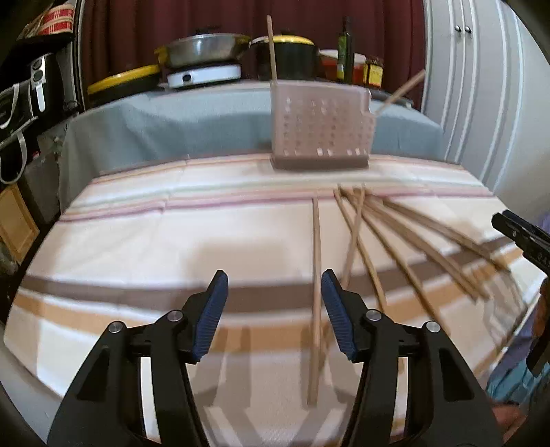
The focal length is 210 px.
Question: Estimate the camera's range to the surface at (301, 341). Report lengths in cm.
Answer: 14.0 cm

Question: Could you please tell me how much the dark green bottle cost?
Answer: The photo can't show its price.

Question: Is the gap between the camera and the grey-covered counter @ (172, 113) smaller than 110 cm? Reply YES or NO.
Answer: YES

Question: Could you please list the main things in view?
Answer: Striped table, wooden sticks, perforated holder, pots, bottle, curtains, black grippers

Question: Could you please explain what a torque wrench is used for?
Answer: A torque wrench is used to tighten a bolt or nut to a specific torque.

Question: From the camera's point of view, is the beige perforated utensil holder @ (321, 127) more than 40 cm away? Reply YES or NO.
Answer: NO

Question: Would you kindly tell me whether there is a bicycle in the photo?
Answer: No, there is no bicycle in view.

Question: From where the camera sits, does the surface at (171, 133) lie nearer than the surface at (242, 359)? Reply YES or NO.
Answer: NO

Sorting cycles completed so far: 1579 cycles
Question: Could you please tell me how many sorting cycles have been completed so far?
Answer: So far, 1579 cycles have been completed.

